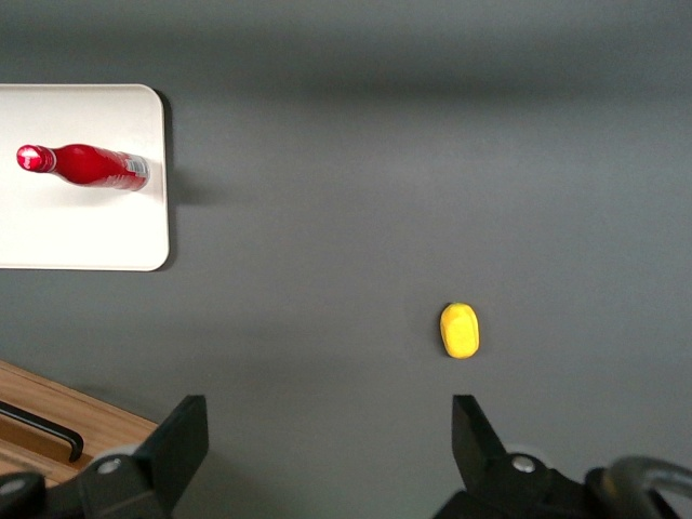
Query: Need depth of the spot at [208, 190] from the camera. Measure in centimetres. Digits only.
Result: 60.6
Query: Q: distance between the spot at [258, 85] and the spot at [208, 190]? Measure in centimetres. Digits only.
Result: 16.6
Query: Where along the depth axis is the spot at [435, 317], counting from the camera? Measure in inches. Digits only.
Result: 24.3
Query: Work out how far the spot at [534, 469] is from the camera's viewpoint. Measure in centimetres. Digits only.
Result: 9.2
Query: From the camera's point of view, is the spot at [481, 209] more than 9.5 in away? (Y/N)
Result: Y
